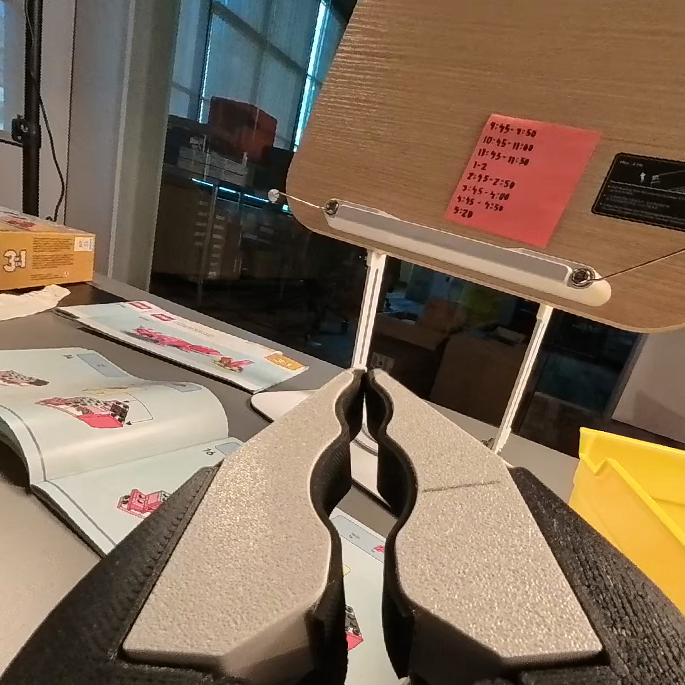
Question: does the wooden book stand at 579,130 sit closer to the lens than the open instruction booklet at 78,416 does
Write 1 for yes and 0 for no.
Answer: 0

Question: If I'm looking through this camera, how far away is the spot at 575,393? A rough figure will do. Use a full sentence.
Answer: The picture puts the spot at 575,393 at a depth of 13 ft.

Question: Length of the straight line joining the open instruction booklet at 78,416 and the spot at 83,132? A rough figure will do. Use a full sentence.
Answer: The spot at 83,132 lies at a distance from the open instruction booklet at 78,416 of about 12 ft.

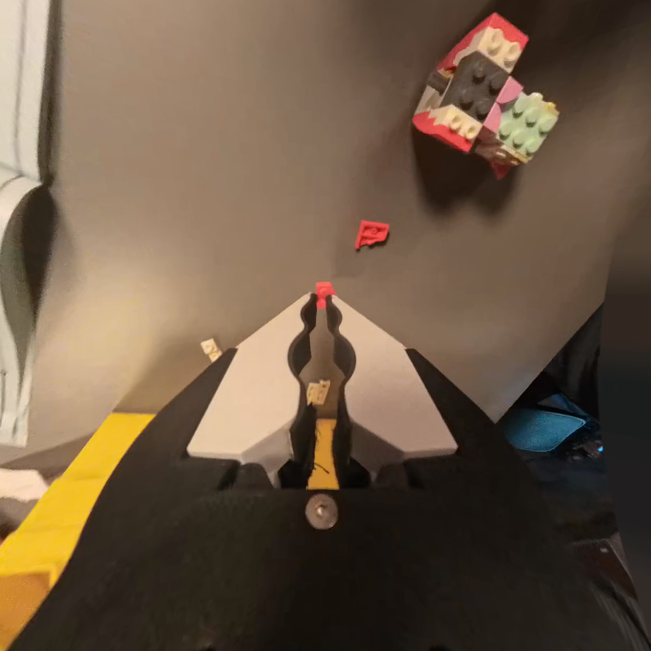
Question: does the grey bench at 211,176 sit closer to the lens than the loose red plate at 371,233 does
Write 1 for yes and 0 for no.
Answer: 1

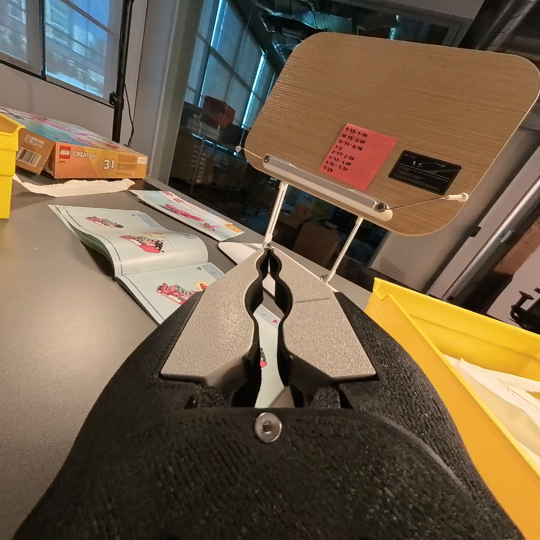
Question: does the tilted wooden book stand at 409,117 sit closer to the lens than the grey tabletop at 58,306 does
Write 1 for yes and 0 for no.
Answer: 0

